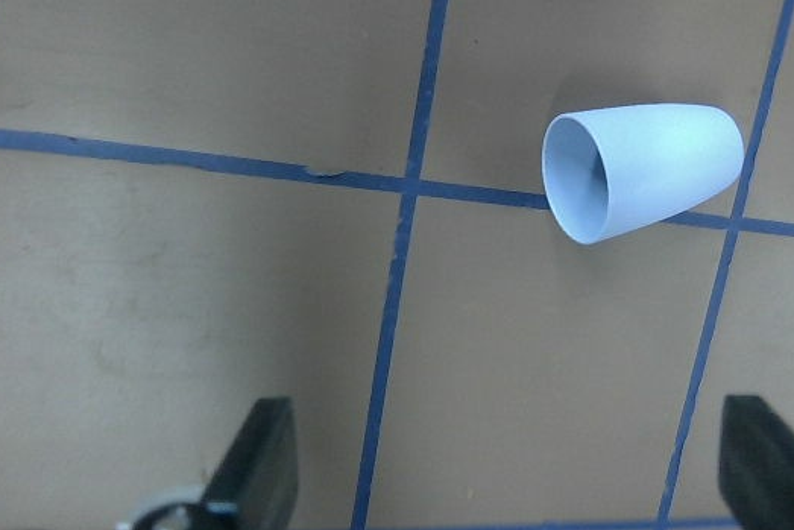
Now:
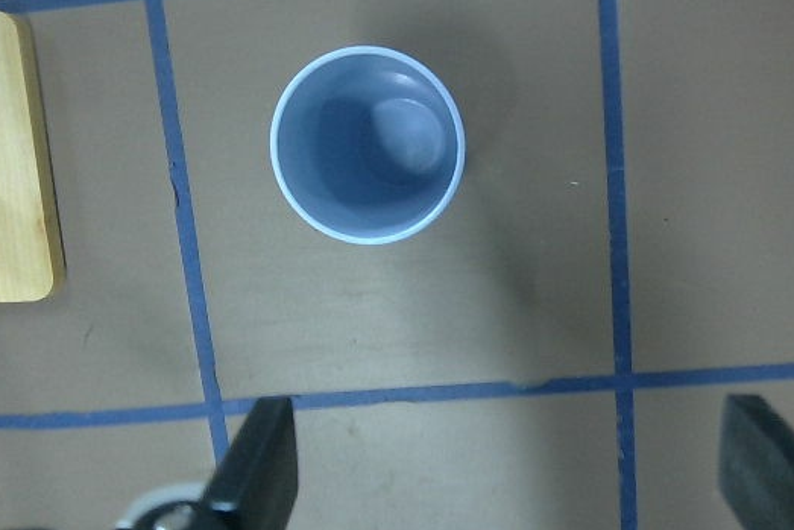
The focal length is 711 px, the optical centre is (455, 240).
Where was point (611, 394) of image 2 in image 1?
[397, 196]
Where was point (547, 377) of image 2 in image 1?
[343, 169]
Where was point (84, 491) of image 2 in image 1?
out of view
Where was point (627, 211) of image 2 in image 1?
[446, 26]
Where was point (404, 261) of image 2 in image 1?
[222, 20]
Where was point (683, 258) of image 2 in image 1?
[484, 83]
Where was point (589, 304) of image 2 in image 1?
[395, 106]
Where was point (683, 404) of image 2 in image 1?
[459, 218]
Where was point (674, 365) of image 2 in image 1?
[458, 179]
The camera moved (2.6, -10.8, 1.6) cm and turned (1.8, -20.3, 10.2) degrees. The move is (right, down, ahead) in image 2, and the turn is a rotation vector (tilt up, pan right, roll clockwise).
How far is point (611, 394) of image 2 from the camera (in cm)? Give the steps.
Same point in image 1: (397, 196)
Lens distortion: small
With the camera's turn undone = (397, 196) rotated by (-1.8, 20.3, -10.2) degrees = (647, 206)
Shift in y = 206 - 394 = -188 px
Pixels from centre = 206 - 240 = -34 px
Depth = (focal length × move down - pixels from centre × move ahead) / shift = (711 × (-10.8) - (-34) × 1.6) / (-188) = (-7678.8 - (-54.4)) / (-188) = -7624.4 / (-188) = 40.6 cm
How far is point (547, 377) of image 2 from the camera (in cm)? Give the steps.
Same point in image 1: (343, 169)
Lens distortion: small
With the camera's turn undone = (343, 169) rotated by (-1.8, 20.3, -10.2) degrees = (587, 190)
Shift in y = 190 - 377 = -187 px
Pixels from centre = 190 - 240 = -50 px
Depth = (focal length × move down - pixels from centre × move ahead) / shift = (711 × (-10.8) - (-50) × 1.6) / (-187) = (-7678.8 - (-80)) / (-187) = -7598.8 / (-187) = 40.6 cm
